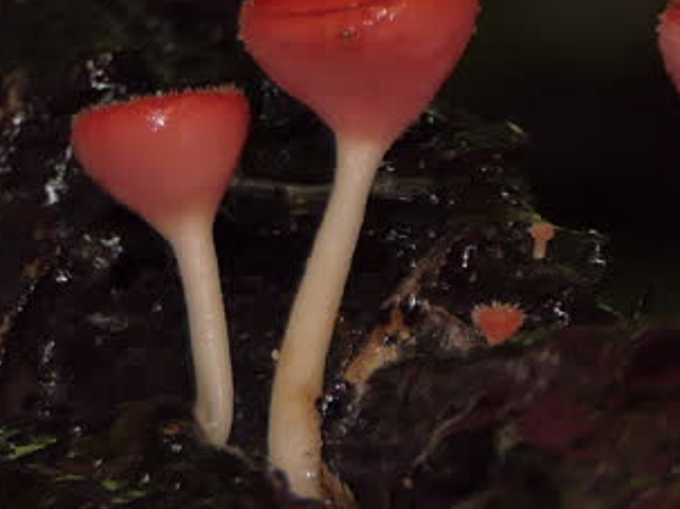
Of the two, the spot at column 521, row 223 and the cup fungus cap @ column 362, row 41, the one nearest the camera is the cup fungus cap @ column 362, row 41.
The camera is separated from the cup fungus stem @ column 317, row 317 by 15.9 centimeters.
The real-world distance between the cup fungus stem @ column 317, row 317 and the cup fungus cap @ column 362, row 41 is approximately 2.0 centimeters.
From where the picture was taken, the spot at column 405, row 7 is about 15.0 centimeters away.
